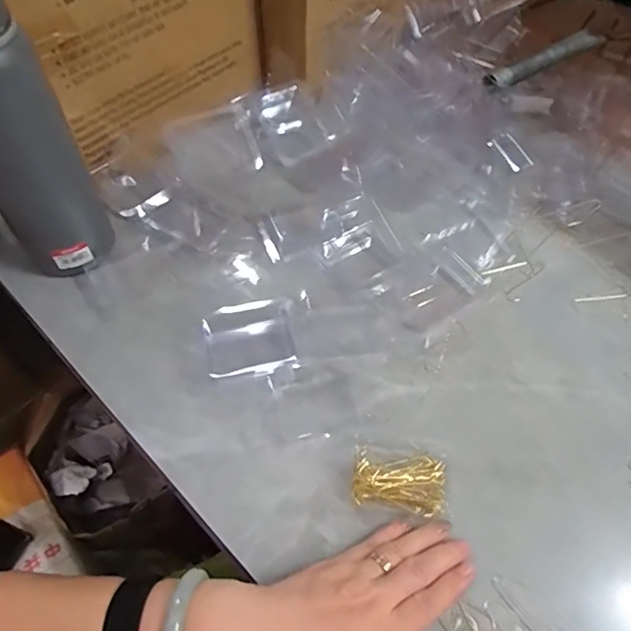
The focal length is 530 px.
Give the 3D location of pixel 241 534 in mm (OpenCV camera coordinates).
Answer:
(-54, 161, 387)

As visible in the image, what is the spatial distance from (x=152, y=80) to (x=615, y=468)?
0.57 metres

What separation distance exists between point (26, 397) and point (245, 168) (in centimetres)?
50.2

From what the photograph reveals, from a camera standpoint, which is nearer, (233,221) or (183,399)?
(183,399)

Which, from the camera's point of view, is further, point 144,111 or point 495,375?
point 144,111

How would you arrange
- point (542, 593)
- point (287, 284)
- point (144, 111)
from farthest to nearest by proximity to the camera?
point (144, 111) > point (287, 284) > point (542, 593)

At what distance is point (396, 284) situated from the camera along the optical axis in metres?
0.51

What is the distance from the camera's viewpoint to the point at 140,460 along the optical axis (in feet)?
2.50

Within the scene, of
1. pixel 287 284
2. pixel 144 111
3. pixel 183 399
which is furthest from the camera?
pixel 144 111

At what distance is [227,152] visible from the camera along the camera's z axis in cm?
59.0

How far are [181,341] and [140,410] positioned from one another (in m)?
0.07

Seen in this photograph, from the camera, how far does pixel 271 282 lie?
1.689ft

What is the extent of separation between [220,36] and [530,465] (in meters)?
0.54

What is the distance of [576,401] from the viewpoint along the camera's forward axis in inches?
17.66

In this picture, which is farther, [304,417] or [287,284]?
[287,284]

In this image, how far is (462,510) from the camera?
394 mm

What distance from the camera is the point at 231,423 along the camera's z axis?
43.4 centimetres

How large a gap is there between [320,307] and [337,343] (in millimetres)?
42

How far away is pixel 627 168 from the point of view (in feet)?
1.94

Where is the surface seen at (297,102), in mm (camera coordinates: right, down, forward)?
(-22, -257, 636)

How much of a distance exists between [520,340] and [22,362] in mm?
677

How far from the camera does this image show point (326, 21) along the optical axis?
1.972ft

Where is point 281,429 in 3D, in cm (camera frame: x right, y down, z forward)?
(-2.8, 9.3, 43.0)
